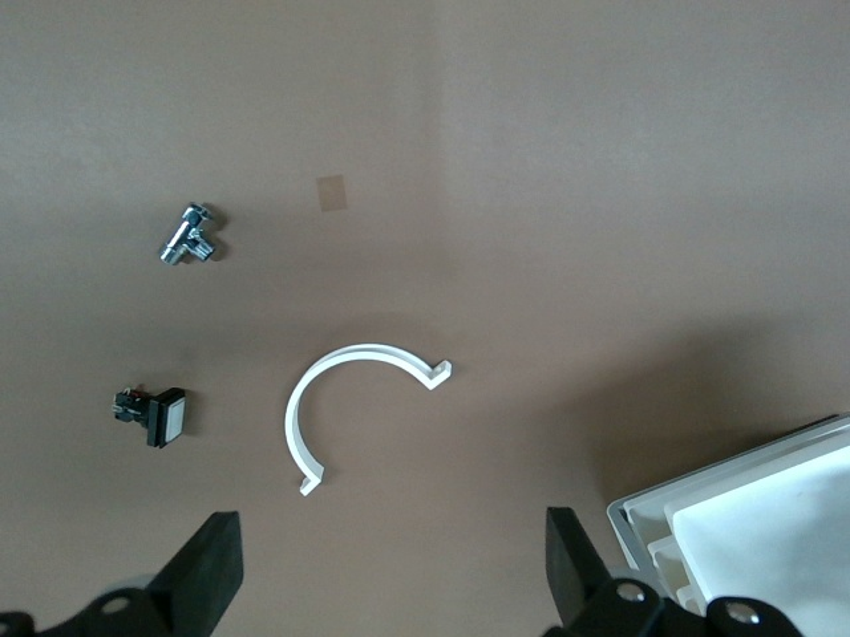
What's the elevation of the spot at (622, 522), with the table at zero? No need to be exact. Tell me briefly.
Relative to the table, the height of the spot at (622, 522) is 3 cm.

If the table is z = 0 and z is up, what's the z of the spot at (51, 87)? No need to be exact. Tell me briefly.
The spot at (51, 87) is 0 cm above the table.

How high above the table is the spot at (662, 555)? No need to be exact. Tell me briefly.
The spot at (662, 555) is 9 cm above the table.

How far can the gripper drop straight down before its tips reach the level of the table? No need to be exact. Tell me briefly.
The tool tip's height over the table is 33 cm.

